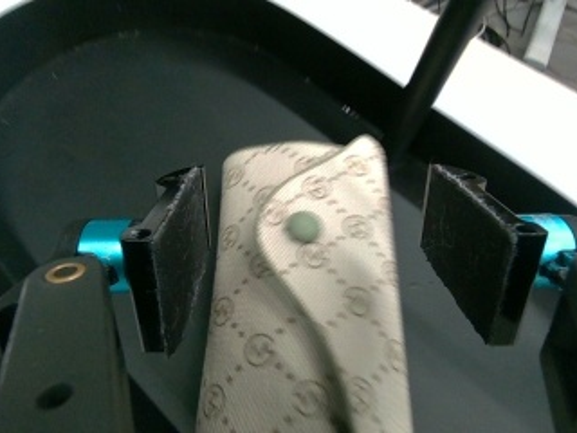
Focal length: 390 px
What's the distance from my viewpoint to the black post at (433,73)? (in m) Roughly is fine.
approx. 0.13 meters

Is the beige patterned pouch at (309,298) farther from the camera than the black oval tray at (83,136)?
no

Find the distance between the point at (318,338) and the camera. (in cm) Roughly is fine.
approx. 10 centimeters

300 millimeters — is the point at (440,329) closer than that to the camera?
yes

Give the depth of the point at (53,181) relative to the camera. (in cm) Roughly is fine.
approx. 15 centimeters

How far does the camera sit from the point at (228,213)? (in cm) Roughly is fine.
approx. 13 centimeters

